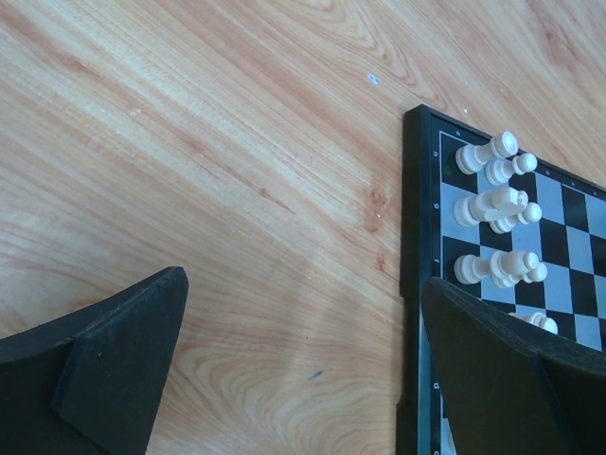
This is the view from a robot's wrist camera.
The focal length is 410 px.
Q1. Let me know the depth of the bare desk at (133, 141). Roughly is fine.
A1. It's about 17 cm away.

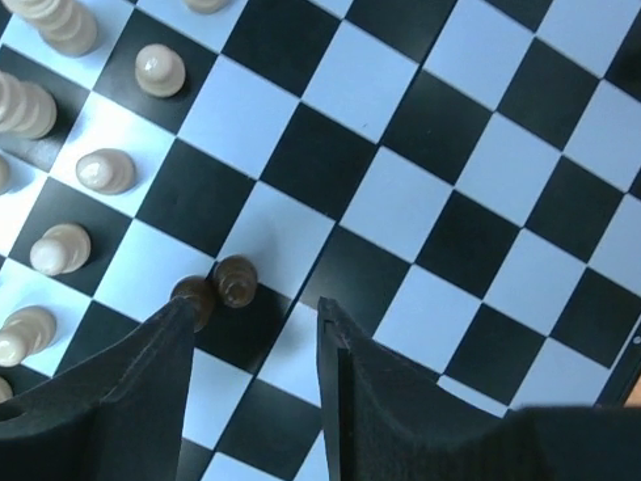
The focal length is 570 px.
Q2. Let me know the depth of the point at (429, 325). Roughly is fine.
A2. It's about 21 cm away.

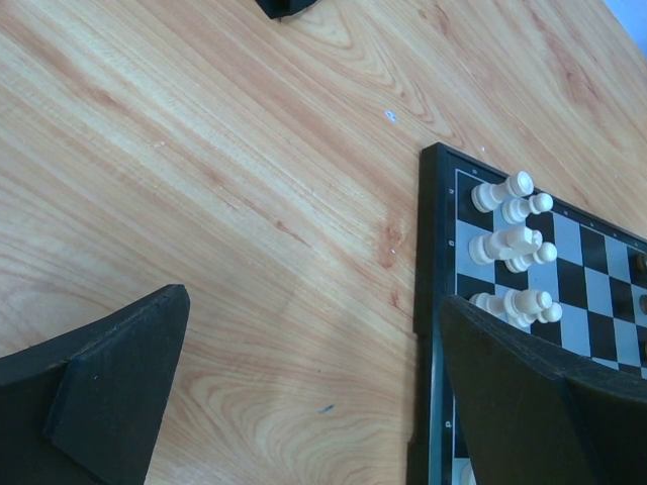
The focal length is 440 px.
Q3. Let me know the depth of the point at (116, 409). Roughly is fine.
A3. It's about 10 cm away.

